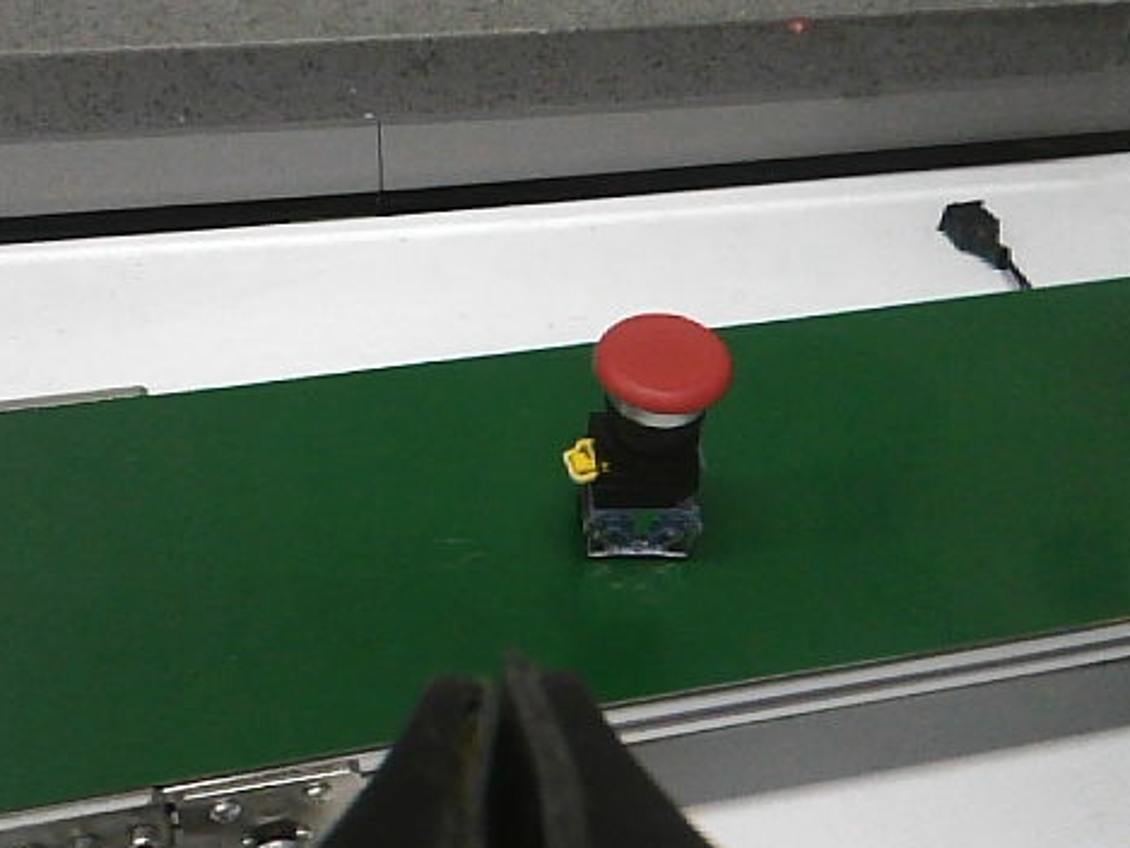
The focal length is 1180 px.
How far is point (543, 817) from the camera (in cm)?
8.8
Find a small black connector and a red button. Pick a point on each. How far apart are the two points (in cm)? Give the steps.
Small black connector: pixel (969, 227), depth ≈ 59.3 cm
Red button: pixel (661, 364), depth ≈ 31.2 cm
Offset in the image plane ≈ 21.5 cm
Depth offset = 59.3 - 31.2 = 28.1 cm
Straight-line distance = √(offset in the image plane² + depth offset²) = √(21.5² + 28.1²) = 35.4 cm
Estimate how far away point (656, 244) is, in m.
0.59
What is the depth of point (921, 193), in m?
0.63
